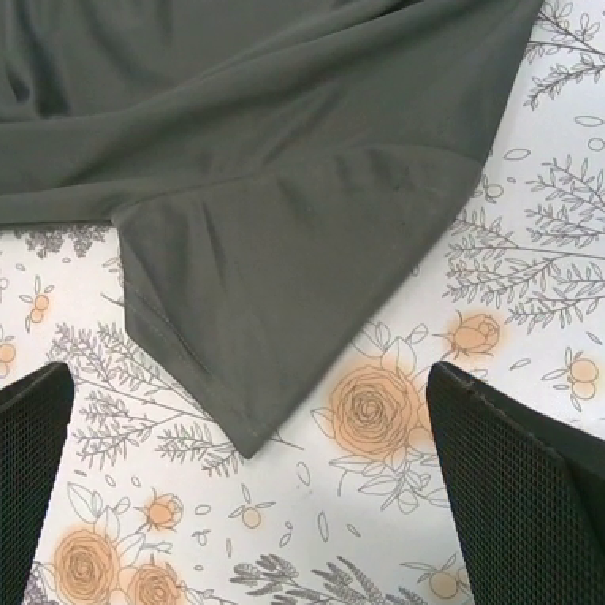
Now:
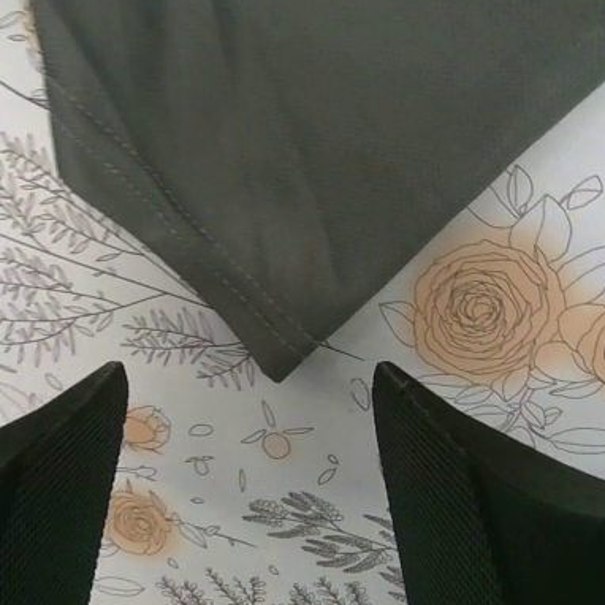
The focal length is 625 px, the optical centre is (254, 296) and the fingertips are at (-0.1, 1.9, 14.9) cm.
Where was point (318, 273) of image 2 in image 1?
[271, 389]
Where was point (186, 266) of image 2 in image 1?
[195, 389]
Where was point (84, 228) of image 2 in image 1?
[139, 375]
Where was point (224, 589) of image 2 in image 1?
out of view
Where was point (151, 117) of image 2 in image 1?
[178, 303]
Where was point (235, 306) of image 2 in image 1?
[224, 411]
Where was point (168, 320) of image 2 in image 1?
[185, 431]
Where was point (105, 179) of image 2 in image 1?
[151, 334]
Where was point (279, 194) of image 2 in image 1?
[248, 343]
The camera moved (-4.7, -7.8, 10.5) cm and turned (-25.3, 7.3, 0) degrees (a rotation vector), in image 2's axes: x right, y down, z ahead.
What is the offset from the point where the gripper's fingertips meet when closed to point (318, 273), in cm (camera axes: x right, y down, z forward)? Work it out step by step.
Same point in image 1: (271, 389)
Lens distortion: small
Without the rotation = (271, 389) rotated by (25.3, -7.3, 0) degrees = (189, 106)
Shift in y = 106 - 273 = -167 px
Pixels from centre = 106 - 296 = -190 px
Depth = (focal length · move down - pixels from centre · move ahead) / shift = (625 · (-7.8) - (-190) · 10.5) / (-167) = (-4875 - (-1995)) / (-167) = -2880 / (-167) = 17.2 cm
Right of the camera = (x - centre x) · depth / focal length = (318 - 254) · 17.2 / 625 = 1.8 cm
Down from the camera = (y - centre y) · depth / focal length = (273 - 296) · 17.2 / 625 = -0.6 cm
Offset = (right, down, depth) - fingertips = (1.8, -0.6, 17.2) - (-0.1, 1.9, 14.9) = (1.9, -2.5, 2.3) cm
Is that point where the fingertips would close? no
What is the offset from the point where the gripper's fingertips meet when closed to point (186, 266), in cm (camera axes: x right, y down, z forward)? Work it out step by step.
Same point in image 1: (195, 389)
Lens distortion: small
Without the rotation = (195, 389) rotated by (25.3, -7.3, 0) degrees = (108, 105)
Shift in y = 105 - 266 = -161 px
Pixels from centre = 105 - 296 = -191 px
Depth = (focal length · move down - pixels from centre · move ahead) / shift = (625 · (-7.8) - (-191) · 10.5) / (-161) = (-4875 - (-2005.5)) / (-161) = -2869.5 / (-161) = 17.8 cm
Right of the camera = (x - centre x) · depth / focal length = (186 - 254) · 17.8 / 625 = -1.9 cm
Down from the camera = (y - centre y) · depth / focal length = (266 - 296) · 17.8 / 625 = -0.9 cm
Offset = (right, down, depth) - fingertips = (-1.9, -0.9, 17.8) - (-0.1, 1.9, 14.9) = (-1.8, -2.8, 2.9) cm
Is that point where the fingertips would close? no
